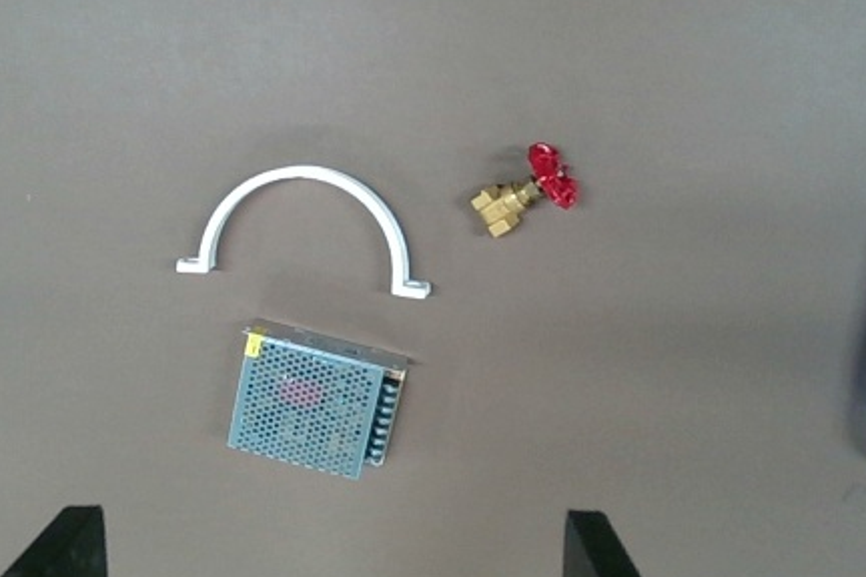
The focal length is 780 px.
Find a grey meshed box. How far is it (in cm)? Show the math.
Position in the image: (317, 401)
Edge pixels: (238, 381), (392, 420)
Apparent span = √((392 - 238)² + (420 - 381)²) = 159 px
Physical span ≈ 12.5 cm
Depth = focal length × physical span / apparent span = 780 × 12.5 / 159 = 61.3 cm
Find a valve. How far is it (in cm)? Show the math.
Position in the image: (504, 201)
Edge pixels: (481, 217), (566, 167)
Apparent span = √((566 - 481)² + (217 - 167)²) = 99 px
Physical span ≈ 7.1 cm
Depth = focal length × physical span / apparent span = 780 × 7.1 / 99 = 55.9 cm
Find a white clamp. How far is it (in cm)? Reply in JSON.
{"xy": [205, 261], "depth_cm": 61.0}
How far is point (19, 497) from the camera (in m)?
0.70
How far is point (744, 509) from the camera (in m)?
0.62
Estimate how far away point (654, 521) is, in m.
0.64
